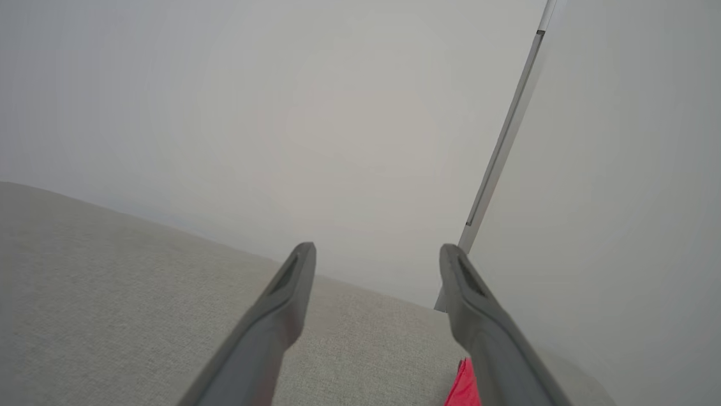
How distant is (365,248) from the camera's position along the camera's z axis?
2.006 ft

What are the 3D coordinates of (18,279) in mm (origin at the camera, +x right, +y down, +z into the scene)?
(-362, 81, 330)

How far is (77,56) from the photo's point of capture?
1.891 ft

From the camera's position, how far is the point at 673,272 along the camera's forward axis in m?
0.538

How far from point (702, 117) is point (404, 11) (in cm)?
51.6

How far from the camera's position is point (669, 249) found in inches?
20.87

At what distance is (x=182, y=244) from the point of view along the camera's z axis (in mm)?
465

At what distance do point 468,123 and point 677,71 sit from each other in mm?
336

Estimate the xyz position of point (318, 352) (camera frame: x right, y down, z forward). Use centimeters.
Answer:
(-4.3, 15.2, 32.5)

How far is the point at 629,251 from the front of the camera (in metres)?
0.543

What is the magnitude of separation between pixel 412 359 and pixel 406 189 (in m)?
0.302

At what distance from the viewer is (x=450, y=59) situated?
0.500 m

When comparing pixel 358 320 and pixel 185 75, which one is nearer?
pixel 358 320

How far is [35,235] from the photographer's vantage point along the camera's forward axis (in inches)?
16.23

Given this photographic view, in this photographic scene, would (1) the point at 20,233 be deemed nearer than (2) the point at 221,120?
Yes

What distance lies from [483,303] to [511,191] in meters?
0.535

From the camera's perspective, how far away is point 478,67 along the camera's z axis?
0.498 metres

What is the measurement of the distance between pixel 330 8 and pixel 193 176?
39.5 cm

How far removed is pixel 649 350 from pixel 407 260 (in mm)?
519

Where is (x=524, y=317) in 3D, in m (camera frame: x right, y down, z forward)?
(0.325, 0.228, 0.614)
